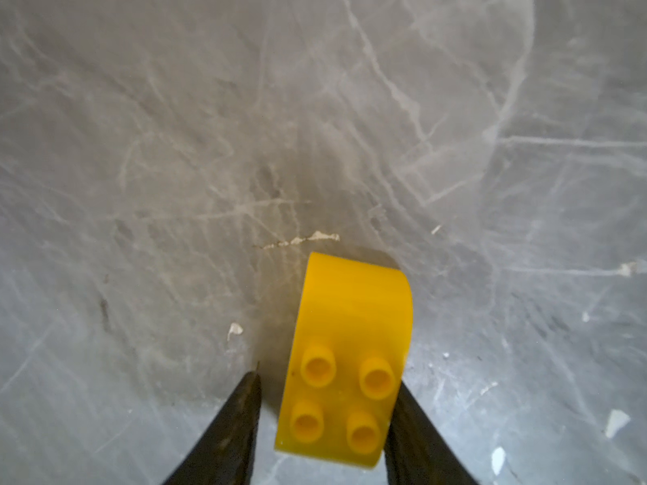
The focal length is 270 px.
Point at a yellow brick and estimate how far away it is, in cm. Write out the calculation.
Pixel: (355, 317)
Edge pixels: (292, 350), (402, 372)
Span in the image = √((402 - 292)² + (372 - 350)²) = 112 px
Real span ≈ 3.0 cm
Distance = focal length × real span / span in the image = 270 × 3.0 / 112 = 7.2 cm
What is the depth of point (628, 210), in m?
0.09
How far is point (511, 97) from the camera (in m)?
0.08
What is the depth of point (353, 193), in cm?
8.7
